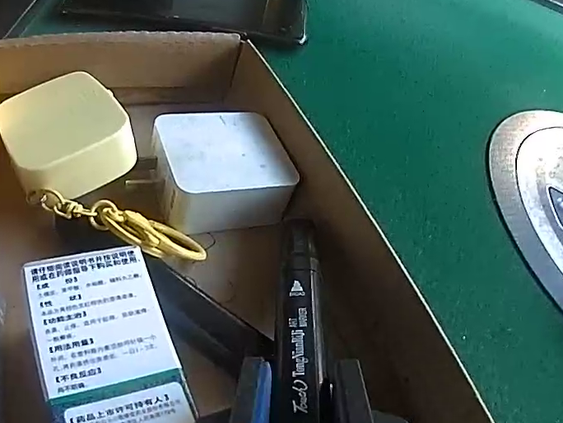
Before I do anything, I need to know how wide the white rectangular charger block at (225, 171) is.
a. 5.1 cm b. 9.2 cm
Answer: a
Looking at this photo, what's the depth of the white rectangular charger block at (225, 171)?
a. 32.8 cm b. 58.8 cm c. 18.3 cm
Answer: c
